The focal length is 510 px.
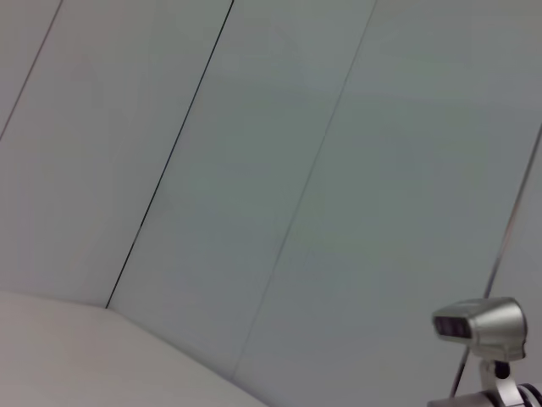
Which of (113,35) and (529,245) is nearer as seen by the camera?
(529,245)

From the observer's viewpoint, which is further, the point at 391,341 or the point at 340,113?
the point at 340,113

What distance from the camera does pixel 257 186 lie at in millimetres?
1115

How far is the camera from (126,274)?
1.25 metres

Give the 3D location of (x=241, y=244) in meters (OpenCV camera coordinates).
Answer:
(-0.049, 0.080, 1.097)

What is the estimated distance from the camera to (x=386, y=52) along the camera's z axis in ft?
3.40

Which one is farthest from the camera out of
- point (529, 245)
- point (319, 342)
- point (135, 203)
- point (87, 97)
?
point (135, 203)

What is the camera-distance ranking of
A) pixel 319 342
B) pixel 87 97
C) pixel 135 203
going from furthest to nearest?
pixel 135 203
pixel 87 97
pixel 319 342

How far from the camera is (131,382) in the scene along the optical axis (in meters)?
0.77

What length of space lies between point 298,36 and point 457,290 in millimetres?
659

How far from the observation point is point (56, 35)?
994mm

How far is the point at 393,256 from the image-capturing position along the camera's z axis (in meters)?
0.91

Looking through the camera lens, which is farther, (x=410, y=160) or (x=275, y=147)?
(x=275, y=147)

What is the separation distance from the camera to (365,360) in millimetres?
888

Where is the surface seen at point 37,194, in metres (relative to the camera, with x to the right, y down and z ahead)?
(-0.452, -0.025, 1.036)

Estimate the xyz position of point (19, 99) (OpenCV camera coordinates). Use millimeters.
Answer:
(-456, -199, 967)

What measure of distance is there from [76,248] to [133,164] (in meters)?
0.23

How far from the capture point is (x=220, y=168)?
1185 millimetres

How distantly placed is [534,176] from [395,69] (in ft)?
1.11

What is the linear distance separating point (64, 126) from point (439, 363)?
82.5 centimetres

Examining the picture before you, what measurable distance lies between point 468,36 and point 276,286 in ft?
1.94

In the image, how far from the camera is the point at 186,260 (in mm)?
1165

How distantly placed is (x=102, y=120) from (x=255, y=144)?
33.3 cm
